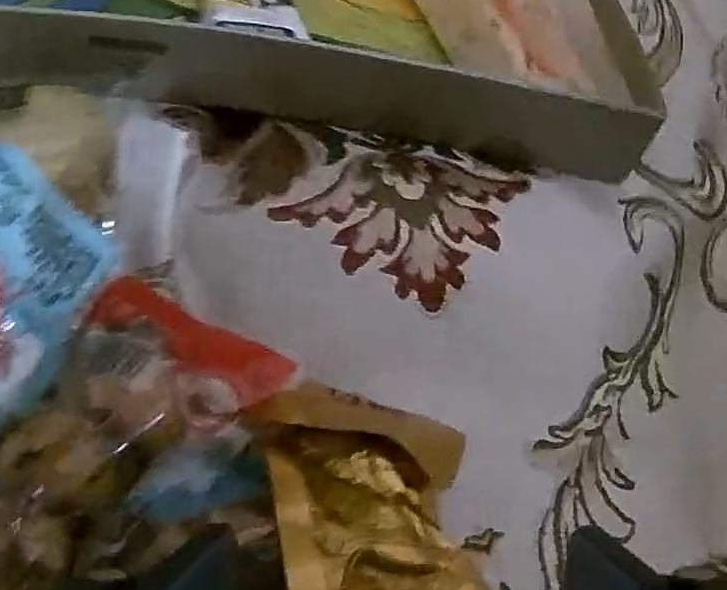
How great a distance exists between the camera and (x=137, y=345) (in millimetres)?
182

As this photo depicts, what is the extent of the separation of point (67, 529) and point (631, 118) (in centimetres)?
21.7

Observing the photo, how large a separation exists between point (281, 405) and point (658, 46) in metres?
0.253

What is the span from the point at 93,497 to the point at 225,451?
0.123ft

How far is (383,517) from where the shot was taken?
0.591ft

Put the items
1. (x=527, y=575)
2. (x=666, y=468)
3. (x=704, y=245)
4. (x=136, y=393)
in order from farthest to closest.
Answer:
(x=704, y=245) → (x=666, y=468) → (x=527, y=575) → (x=136, y=393)

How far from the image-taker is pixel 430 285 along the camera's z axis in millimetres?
228

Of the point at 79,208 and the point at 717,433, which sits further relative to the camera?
the point at 717,433

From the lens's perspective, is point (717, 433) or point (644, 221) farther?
point (644, 221)

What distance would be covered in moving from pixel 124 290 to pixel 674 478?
176 millimetres

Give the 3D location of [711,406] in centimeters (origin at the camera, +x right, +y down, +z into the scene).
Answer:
(11.8, 3.7, 23.1)

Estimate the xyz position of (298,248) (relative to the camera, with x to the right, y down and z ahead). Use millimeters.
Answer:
(-20, -14, 225)

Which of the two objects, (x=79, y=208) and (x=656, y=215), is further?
(x=656, y=215)

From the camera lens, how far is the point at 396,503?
0.605 feet

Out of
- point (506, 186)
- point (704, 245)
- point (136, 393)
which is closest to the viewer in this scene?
point (136, 393)

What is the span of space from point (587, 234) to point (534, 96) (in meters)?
0.051

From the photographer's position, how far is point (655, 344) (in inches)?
9.83

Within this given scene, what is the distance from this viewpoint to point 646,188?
26.5 cm

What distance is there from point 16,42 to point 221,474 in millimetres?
146

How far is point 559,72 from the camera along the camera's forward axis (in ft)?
0.825

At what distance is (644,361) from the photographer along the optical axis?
9.70 inches

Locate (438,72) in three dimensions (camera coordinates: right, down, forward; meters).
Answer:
(0.023, -0.071, 0.227)

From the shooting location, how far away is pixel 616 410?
0.776ft
